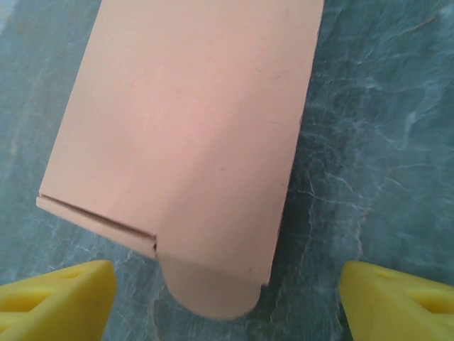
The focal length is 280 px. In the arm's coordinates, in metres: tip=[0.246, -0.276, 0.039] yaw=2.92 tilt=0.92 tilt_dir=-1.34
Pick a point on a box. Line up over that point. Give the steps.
Box: at (191, 135)
Where the gripper would land: (227, 274)
Offset right in the picture ≈ -0.008 m
Offset up in the picture ≈ 0.049 m
Picture right, in the arm's axes = (cos(yaw), sin(yaw)) = (cos(2.92), sin(2.92)) = (-0.976, 0.220)
Picture up, in the arm's axes = (-sin(yaw), cos(yaw)) = (-0.220, -0.976)
Move = offset right × picture right + offset up × picture up = -0.008 × (-0.976, 0.220) + 0.049 × (-0.220, -0.976) = (-0.003, -0.050) m
Target = tip + move = (0.246, -0.276) + (-0.003, -0.050) = (0.243, -0.326) m
Length of the move = √((-0.003)² + (-0.050)²) = 0.050 m
Lined up already (within 0.02 m)? 0.050 ≥ 0.02, so no
